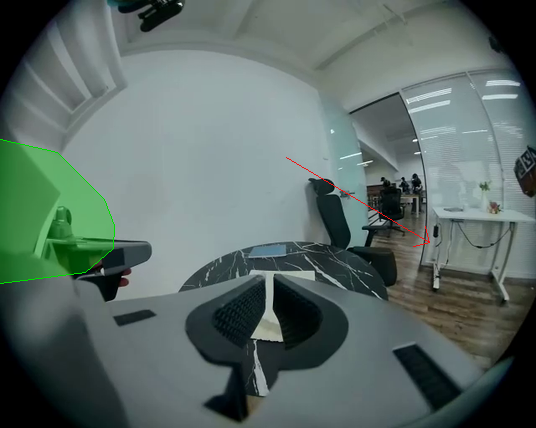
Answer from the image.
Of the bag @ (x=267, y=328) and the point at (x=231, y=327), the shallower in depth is the point at (x=231, y=327).
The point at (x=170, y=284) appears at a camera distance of 595 mm.
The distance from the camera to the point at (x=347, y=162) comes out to 1424 mm.
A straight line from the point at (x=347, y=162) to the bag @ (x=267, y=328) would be 1848 mm long.
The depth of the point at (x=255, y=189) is 874 mm.
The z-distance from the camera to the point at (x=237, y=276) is 502 mm.
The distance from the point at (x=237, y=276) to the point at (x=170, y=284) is 500 mm.
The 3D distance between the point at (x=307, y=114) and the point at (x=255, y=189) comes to 1101 mm.
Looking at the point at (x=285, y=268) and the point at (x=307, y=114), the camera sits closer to the point at (x=285, y=268).
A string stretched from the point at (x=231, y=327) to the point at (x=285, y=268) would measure 507 mm.
